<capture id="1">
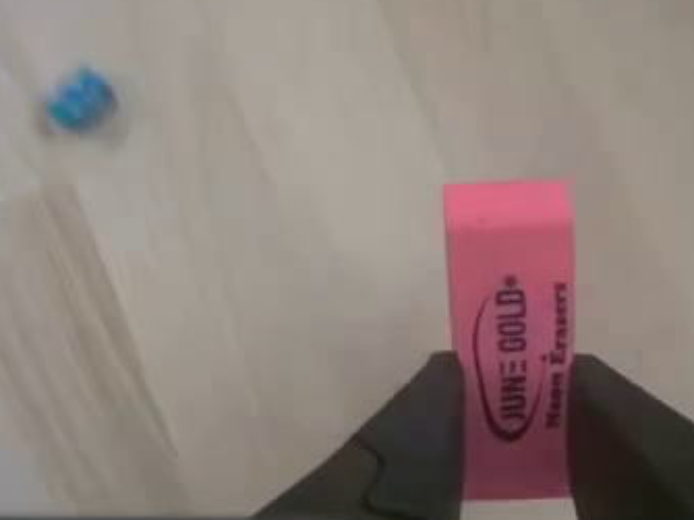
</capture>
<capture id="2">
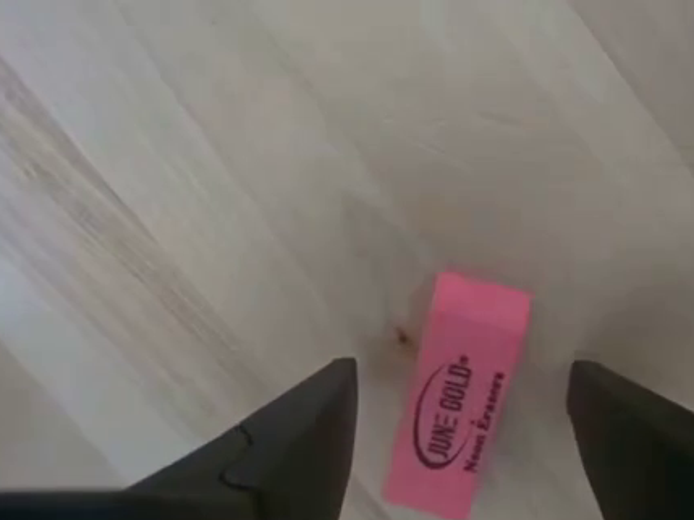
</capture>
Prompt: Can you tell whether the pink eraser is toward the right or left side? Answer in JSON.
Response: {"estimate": "right"}

